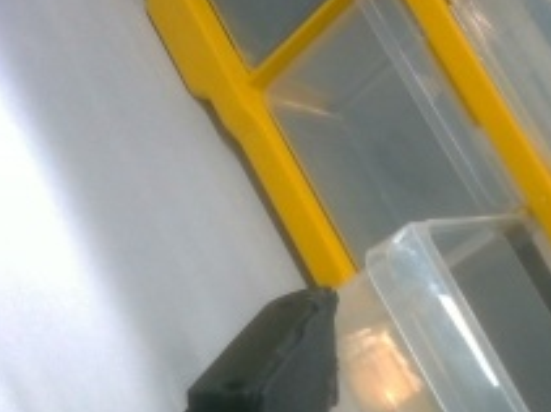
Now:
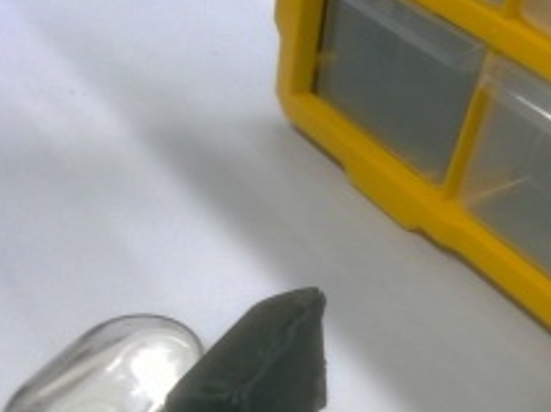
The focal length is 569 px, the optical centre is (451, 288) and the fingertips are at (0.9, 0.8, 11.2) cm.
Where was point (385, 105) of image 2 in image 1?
out of view
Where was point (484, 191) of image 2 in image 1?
[294, 102]
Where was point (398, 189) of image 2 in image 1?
[202, 46]
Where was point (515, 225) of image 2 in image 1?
[314, 148]
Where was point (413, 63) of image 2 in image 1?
out of view
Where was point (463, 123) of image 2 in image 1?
[309, 18]
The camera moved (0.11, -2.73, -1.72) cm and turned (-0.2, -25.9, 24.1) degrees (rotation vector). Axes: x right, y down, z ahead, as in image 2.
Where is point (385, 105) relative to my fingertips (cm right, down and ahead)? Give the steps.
Same point in image 1: out of view, so can't triangulate
Depth by eye ~ 31.1 cm
Right of the camera = (x - centre x) * depth / focal length = (385 - 451) * 31.1 / 569 = -3.6 cm
Down from the camera = (y - centre y) * depth / focal length = (105 - 288) * 31.1 / 569 = -10.0 cm
From the fingertips = (right, down, depth) - fingertips = (-3.6, -10.0, 31.1) - (0.9, 0.8, 11.2) = (-4.5, -10.8, 19.9) cm
Between the fingers? no
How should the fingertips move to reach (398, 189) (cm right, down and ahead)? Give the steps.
Same point in image 1: (202, 46)
Lens distortion: small
Corrected for the turn = (202, 46) rotated by (0.2, 25.9, -24.1) degrees = (400, 130)
Shift in y = 130 - 189 = -59 px
Pixels from centre = 130 - 288 = -158 px
Depth = (focal length * move down - pixels from centre * move ahead) / shift = (569 * (-2.73) - (-158) * (-1.72)) / (-59) = (-1553.37 - 271.76) / (-59) = -1825.13 / (-59) = 30.9 cm
Right of the camera = (x - centre x) * depth / focal length = (398 - 451) * 30.9 / 569 = -2.9 cm
Down from the camera = (y - centre y) * depth / focal length = (189 - 288) * 30.9 / 569 = -5.4 cm
From the fingertips = (right, down, depth) - fingertips = (-2.9, -5.4, 30.9) - (0.9, 0.8, 11.2) = (-3.8, -6.2, 19.7) cm
Between the fingers? no
